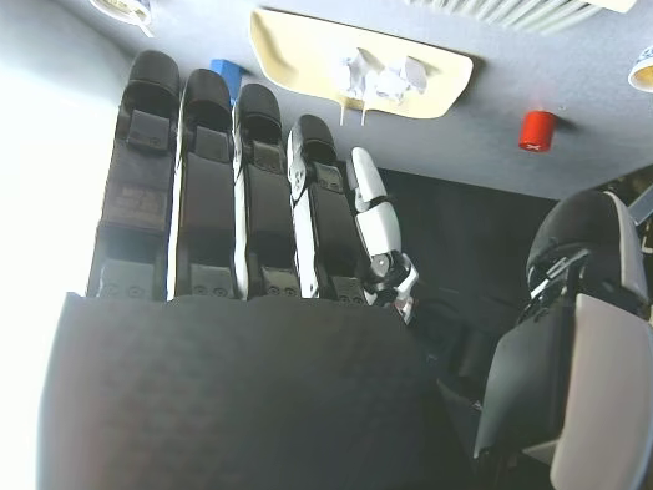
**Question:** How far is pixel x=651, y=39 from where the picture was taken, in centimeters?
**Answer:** around 24.1cm

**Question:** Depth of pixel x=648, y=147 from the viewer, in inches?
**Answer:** around 16.0in

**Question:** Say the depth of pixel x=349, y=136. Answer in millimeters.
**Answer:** around 601mm

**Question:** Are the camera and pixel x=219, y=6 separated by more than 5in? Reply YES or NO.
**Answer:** YES

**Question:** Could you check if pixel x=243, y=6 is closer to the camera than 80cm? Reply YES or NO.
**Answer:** YES

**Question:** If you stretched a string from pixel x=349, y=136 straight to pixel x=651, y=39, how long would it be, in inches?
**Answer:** around 15.5in

